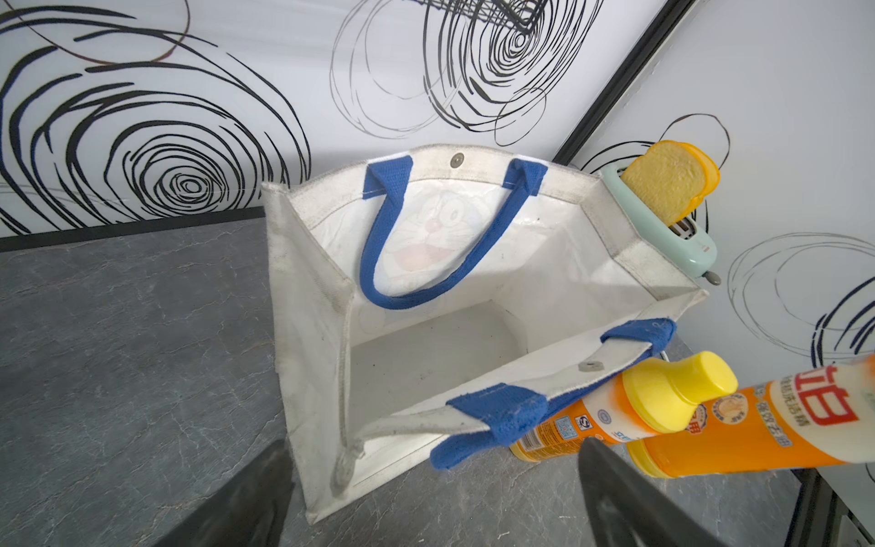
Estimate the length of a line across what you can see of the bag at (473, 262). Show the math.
Physical span ~ 20.4 cm
Endpoints: (446, 145), (515, 441)
Span in pixels = sqrt((515 - 446)**2 + (441 - 145)**2) = 304 px
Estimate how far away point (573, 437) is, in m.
0.292
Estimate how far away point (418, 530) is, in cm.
30.1
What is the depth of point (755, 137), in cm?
51.3
